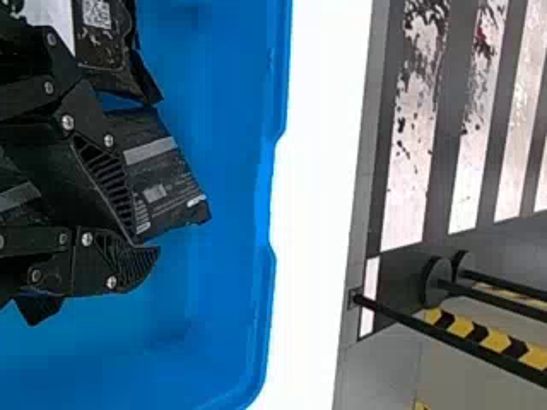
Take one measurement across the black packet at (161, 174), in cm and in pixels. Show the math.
Actual size ≈ 7.6 cm
Endpoints: (145, 108), (174, 227)
Size in the image = √((174 - 145)² + (227 - 108)²) = 122 px
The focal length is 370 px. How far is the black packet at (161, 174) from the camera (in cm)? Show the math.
Distance = focal length × actual size / size in the image = 370 × 7.6 / 122 = 23.0 cm
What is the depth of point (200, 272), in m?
0.301
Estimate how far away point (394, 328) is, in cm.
205.4
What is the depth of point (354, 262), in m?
1.740
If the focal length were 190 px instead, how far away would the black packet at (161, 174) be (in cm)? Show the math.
Distance = focal length × actual size / size in the image = 190 × 7.6 / 122 = 11.8 cm
